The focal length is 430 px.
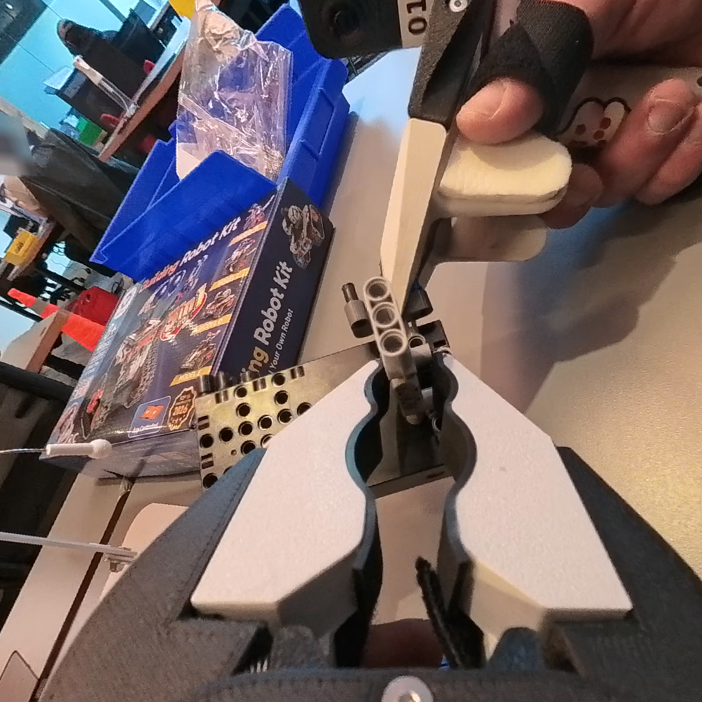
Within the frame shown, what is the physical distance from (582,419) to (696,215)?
0.344 feet

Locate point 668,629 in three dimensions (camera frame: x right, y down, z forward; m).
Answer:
(0.044, 0.039, 0.049)

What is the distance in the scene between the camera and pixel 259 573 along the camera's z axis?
0.218ft

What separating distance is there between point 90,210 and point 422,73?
3706mm

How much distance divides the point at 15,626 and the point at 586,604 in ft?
2.058

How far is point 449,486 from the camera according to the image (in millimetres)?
196

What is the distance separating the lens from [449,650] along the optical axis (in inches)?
4.75

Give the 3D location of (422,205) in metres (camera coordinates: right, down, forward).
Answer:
(0.026, -0.048, 0.153)

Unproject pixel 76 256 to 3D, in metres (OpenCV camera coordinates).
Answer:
(-2.208, -0.705, 4.029)

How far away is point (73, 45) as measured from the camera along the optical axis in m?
2.870

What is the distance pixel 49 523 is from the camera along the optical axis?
3.900ft

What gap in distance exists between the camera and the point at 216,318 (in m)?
0.335

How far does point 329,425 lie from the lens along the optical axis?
0.332 ft

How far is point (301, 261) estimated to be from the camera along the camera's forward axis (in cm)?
37.3

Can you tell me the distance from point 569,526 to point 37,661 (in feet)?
1.737

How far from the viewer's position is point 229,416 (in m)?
0.173
